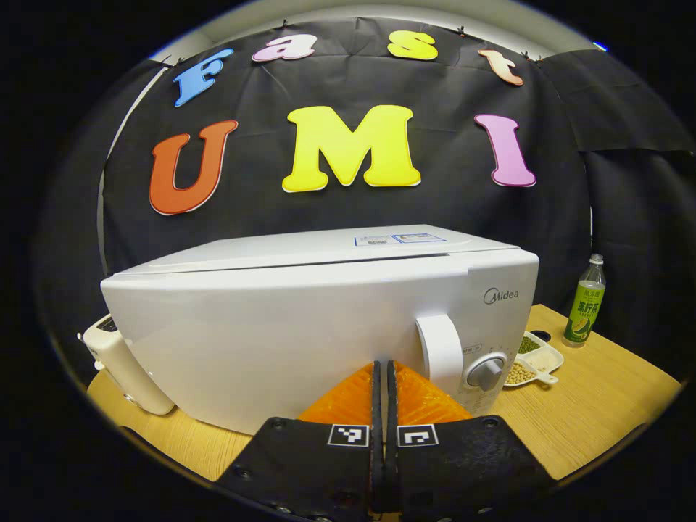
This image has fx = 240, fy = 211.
### Please report the distance between the lens and the spot at (378, 299).
[1] 59 millimeters
[2] 282 millimeters
[3] 27 millimeters
[4] 129 millimeters
4

### Compared with the spot at (193, 223), is the spot at (290, 352) farther from the camera?
[1] No
[2] Yes
1

### Say which is nearer to the lens: the spot at (228, 317) or the spot at (533, 212).
[1] the spot at (228, 317)
[2] the spot at (533, 212)
1

### Is the camera more than 300 millimeters away from the spot at (511, 173)?
[1] No
[2] Yes
2

### How far are the spot at (193, 223) and the spot at (437, 299) from each other?
[1] 166 millimeters
[2] 1215 millimeters
[3] 322 millimeters
[4] 626 millimeters
4

### Between the spot at (378, 299) and the spot at (533, 212), how far is it?
[1] 3532 millimeters
[2] 667 millimeters
[3] 2026 millimeters
[4] 1162 millimeters
2

